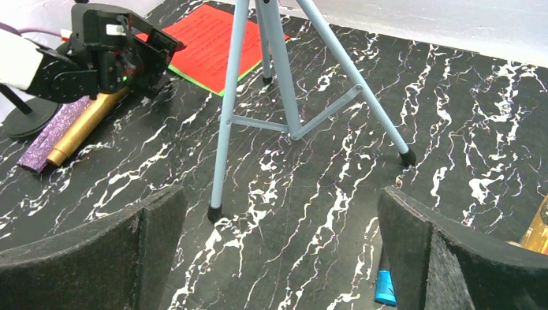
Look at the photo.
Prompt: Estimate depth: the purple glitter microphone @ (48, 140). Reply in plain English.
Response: Its depth is about 61.8 cm.

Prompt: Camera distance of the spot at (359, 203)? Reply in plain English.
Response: 46.4 cm.

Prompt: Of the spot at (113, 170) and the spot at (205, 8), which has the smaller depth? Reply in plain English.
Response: The closer one is the spot at (113, 170).

